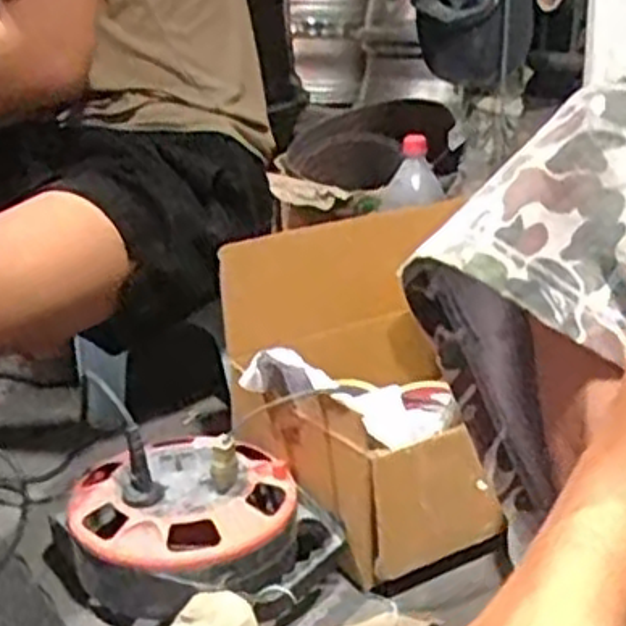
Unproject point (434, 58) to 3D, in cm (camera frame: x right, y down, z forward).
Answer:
(13.9, -29.0, 108.9)

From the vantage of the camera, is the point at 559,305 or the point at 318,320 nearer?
the point at 559,305

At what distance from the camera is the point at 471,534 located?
0.856 meters

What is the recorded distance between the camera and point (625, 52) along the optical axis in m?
0.999

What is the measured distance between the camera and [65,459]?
1024mm

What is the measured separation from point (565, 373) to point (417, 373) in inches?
23.50

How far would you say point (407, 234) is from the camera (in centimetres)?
109.1

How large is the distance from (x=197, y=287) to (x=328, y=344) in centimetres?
15.9

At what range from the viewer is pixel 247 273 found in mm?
959

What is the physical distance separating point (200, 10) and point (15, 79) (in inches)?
8.01

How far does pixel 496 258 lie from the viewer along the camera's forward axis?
503mm

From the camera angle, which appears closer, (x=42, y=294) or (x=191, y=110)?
(x=42, y=294)

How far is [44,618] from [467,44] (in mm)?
745

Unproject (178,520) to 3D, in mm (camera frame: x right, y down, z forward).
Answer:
(-115, 177, 800)

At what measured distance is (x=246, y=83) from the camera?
3.394ft

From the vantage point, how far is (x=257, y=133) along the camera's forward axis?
3.487ft

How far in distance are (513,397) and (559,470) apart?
0.063 m

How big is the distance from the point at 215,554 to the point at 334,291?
36.0 cm

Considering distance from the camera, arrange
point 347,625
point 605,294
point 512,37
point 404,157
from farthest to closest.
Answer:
point 404,157, point 512,37, point 347,625, point 605,294

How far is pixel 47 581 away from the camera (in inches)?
33.76

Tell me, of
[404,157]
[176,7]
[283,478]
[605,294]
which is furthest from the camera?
[404,157]

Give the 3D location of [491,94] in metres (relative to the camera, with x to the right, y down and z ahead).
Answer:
(0.207, -0.253, 1.106)

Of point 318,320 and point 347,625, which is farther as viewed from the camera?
point 318,320
